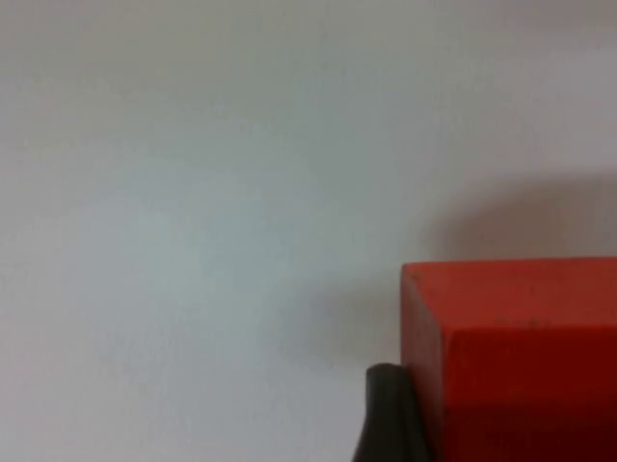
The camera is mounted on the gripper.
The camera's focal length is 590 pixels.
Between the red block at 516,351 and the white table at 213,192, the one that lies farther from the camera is the white table.
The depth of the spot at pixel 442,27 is 13.8 centimeters.
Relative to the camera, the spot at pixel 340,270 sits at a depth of 15.3 centimeters.
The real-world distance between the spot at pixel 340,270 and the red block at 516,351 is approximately 7.8 centimeters.
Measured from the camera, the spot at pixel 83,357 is 16.7 centimeters away.
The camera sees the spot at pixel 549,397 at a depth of 7.7 centimeters.
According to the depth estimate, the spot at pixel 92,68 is 14.9 centimeters from the camera.
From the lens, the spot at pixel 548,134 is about 14.0 centimeters away.
